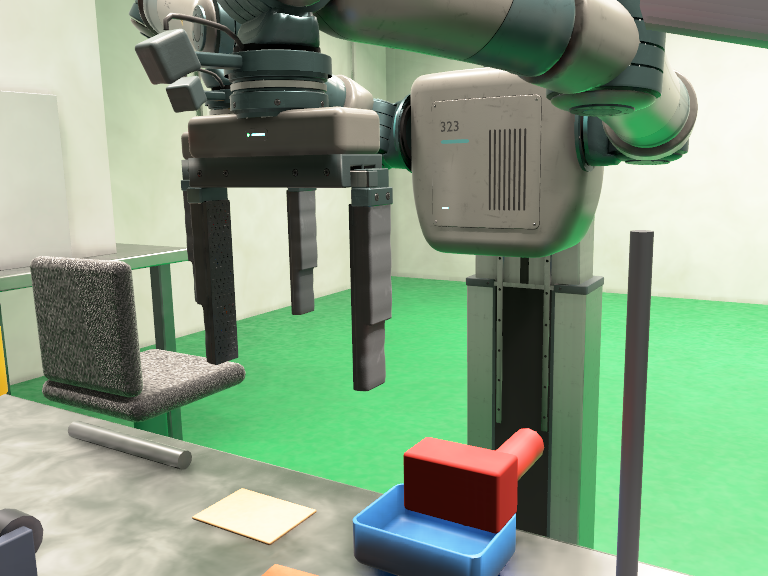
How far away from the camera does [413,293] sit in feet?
20.779

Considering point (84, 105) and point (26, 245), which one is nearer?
point (26, 245)

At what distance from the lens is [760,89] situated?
534.7cm

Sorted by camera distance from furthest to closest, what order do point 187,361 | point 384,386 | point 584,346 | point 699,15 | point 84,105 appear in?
point 384,386, point 84,105, point 187,361, point 584,346, point 699,15

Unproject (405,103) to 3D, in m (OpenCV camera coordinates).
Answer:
(0.037, -0.314, 1.197)

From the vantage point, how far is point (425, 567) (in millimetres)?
514

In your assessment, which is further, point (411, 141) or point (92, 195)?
point (92, 195)

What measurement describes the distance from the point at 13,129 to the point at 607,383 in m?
2.937

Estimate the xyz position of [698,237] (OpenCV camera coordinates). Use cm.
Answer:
(256.4, -41.2, 573.8)

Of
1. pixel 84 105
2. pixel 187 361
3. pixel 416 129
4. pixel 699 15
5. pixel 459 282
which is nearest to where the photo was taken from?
pixel 699 15

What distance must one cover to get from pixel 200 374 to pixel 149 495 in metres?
1.459

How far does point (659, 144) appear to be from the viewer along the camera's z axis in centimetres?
90.6

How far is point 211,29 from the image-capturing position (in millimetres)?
636

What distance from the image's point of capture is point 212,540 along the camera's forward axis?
1.930 ft

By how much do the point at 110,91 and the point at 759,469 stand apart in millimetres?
3938

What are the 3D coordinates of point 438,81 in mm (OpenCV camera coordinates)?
(88, -334, 1139)

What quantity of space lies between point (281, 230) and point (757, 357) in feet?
11.580

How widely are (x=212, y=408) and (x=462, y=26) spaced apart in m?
3.159

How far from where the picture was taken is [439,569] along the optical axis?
0.508m

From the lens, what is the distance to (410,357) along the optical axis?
425.2 cm

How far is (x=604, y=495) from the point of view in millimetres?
2460

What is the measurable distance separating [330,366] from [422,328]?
3.548ft
